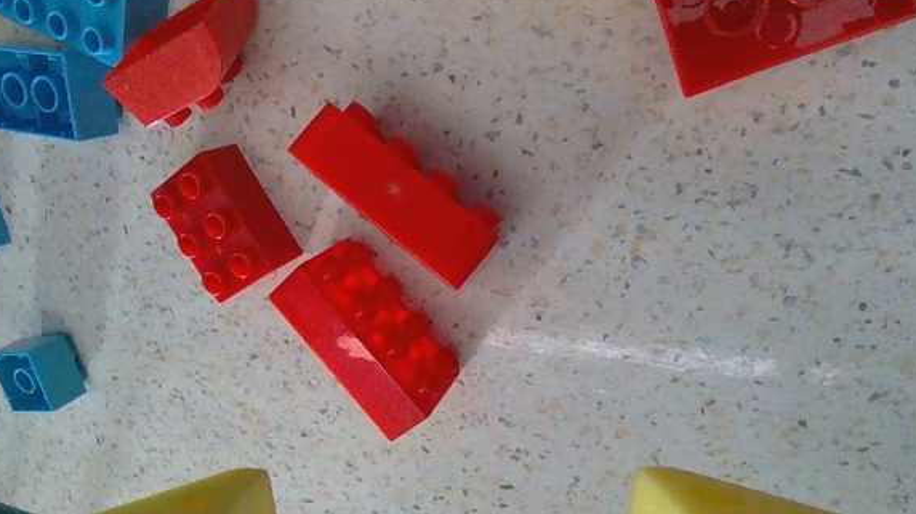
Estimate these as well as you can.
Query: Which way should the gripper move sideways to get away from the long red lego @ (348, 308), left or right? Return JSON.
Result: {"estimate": "right"}
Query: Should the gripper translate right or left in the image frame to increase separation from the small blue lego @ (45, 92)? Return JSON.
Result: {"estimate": "right"}
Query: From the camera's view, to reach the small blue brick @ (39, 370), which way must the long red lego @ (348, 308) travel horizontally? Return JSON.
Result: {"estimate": "left"}
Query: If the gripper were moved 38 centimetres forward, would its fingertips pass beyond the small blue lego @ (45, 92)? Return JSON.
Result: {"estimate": true}
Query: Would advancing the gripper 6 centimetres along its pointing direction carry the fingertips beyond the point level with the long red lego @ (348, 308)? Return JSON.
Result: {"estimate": false}
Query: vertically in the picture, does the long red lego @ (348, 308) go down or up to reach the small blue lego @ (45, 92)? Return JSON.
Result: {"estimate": "up"}
